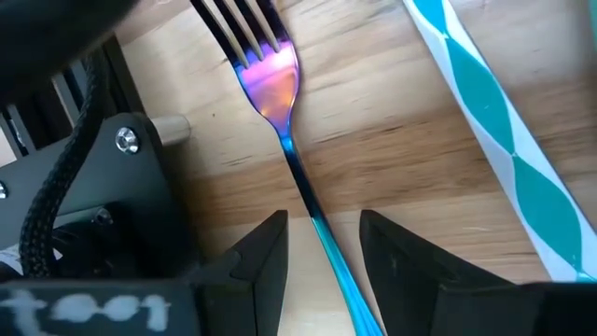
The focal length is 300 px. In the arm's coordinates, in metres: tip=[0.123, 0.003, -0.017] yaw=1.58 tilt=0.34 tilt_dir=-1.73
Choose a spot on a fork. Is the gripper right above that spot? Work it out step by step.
Fork: at (272, 79)
Where the gripper would land: (328, 223)
Error right in the picture: about -0.022 m
Error up in the picture: about 0.050 m
Picture right, in the arm's axes = (cos(yaw), sin(yaw)) = (cos(1.58), sin(1.58)) = (-0.009, 1.000)
Picture up, in the arm's axes = (-sin(yaw), cos(yaw)) = (-1.000, -0.009)
Move = error right * picture right + error up * picture up = -0.022 * (-0.009, 1.000) + 0.050 * (-1.000, -0.009) = (-0.050, -0.022) m
Target = tip + move = (0.123, 0.003) + (-0.050, -0.022) = (0.073, -0.019) m
Length of the move = sqrt((-0.050)^2 + (-0.022)^2) = 0.055 m
Lined up (within 0.02 m)? 0.055 >= 0.02, so no
